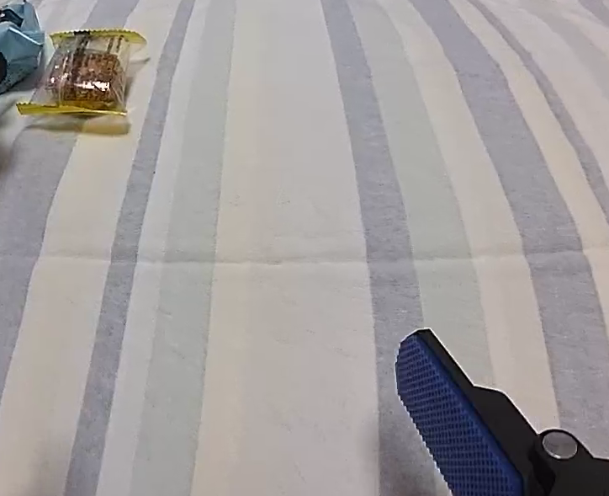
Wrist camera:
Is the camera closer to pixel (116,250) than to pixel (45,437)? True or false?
False
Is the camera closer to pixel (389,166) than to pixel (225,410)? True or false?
False
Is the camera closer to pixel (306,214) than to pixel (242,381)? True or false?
False
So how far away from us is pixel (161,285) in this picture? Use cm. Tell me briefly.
Pixel (161,285) sits 18.4 centimeters from the camera.
